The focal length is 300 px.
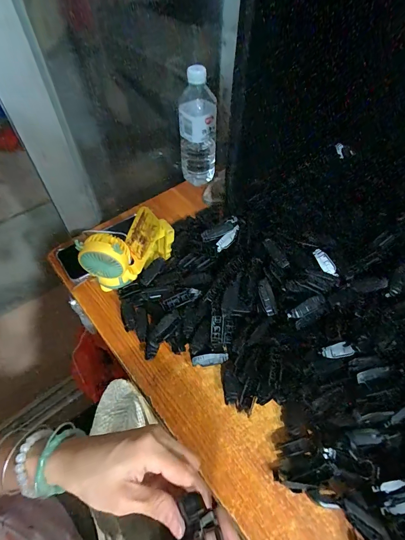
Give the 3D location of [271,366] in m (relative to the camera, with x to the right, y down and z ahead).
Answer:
(0.086, 0.121, 0.371)

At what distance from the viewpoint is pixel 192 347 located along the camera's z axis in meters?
0.399

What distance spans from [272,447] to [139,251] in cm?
31.1

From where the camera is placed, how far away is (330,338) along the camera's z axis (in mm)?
357

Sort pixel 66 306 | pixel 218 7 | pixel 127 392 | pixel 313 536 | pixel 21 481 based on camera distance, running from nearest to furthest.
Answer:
pixel 21 481 → pixel 313 536 → pixel 218 7 → pixel 127 392 → pixel 66 306

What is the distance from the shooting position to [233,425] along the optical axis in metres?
0.359

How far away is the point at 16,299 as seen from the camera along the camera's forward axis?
1.216 metres

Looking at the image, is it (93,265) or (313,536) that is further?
(93,265)

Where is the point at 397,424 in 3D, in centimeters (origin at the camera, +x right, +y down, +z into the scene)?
(20.7, 16.5, 31.5)

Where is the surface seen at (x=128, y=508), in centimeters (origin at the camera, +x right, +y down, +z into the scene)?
(-5.6, 18.0, 22.4)

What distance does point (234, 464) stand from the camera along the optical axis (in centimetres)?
33.5

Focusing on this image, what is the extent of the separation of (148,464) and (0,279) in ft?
4.350

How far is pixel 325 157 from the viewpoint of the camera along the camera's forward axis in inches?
19.07

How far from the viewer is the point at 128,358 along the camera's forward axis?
1.351ft

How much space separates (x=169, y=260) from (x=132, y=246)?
61mm

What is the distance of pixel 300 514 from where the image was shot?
1.025 feet

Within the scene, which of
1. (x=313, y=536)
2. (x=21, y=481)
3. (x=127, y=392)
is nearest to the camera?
(x=21, y=481)

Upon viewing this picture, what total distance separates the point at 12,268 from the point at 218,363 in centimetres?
125.4

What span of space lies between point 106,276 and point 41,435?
212 millimetres

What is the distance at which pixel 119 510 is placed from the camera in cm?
22.4

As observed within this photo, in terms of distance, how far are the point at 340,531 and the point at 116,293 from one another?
1.300 ft

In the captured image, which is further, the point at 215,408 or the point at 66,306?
the point at 66,306
